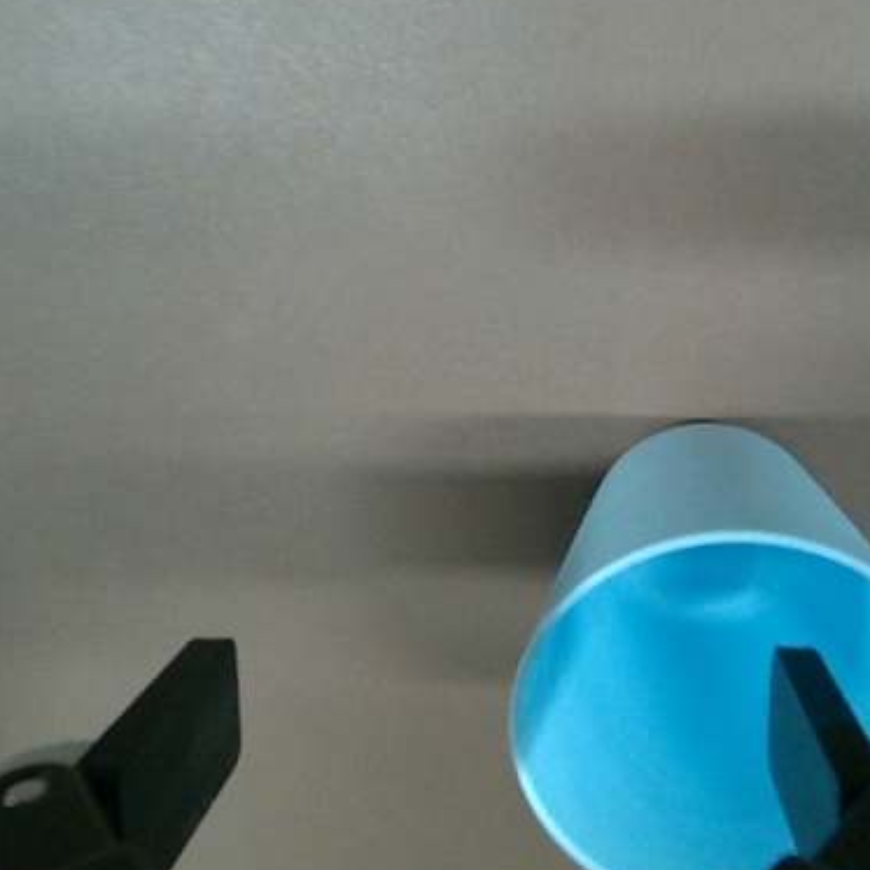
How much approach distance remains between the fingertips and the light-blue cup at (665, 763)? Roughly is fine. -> Close to 17mm.
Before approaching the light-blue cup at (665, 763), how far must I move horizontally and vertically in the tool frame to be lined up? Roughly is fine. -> Go 31mm to the right and 23mm down.
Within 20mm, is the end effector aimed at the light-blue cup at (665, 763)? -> no
